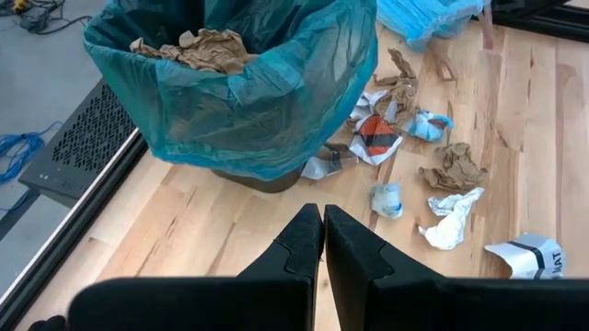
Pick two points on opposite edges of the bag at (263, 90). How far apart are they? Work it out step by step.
True span ≈ 22.7 cm
Edges: (113, 90), (362, 90)
Span in the image = 362 - 113 = 249 px
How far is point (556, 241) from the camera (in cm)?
38.4
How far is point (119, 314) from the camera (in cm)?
3.6
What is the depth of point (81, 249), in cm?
38.8
